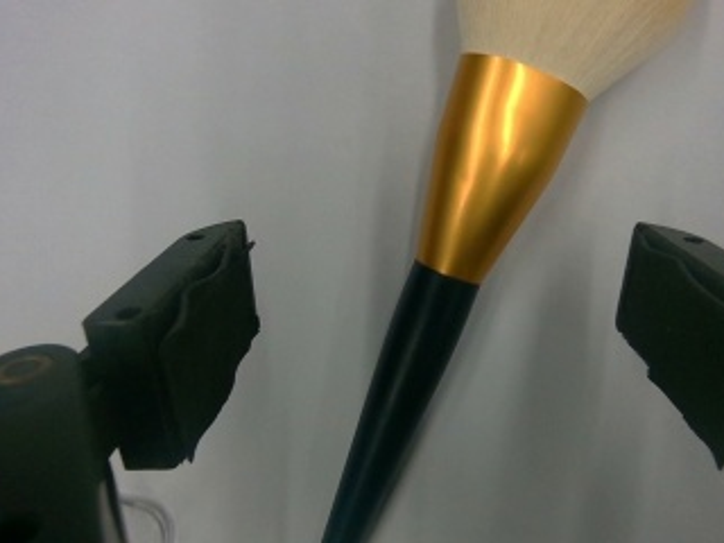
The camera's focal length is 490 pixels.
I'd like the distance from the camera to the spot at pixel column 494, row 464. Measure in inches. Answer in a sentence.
The range from the camera to the spot at pixel column 494, row 464 is 5.0 inches.
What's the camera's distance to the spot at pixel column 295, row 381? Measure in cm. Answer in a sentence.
The camera sees the spot at pixel column 295, row 381 at a depth of 14.2 centimetres.
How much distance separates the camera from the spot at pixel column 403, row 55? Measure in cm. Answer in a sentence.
The distance between the lens and the spot at pixel column 403, row 55 is 12.6 centimetres.
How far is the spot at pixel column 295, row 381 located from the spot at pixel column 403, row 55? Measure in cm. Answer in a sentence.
The spot at pixel column 295, row 381 and the spot at pixel column 403, row 55 are 9.3 centimetres apart.
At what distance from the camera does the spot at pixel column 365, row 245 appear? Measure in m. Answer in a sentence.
From where the picture was taken, the spot at pixel column 365, row 245 is about 0.133 metres away.
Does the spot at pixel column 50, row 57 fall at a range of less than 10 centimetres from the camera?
No
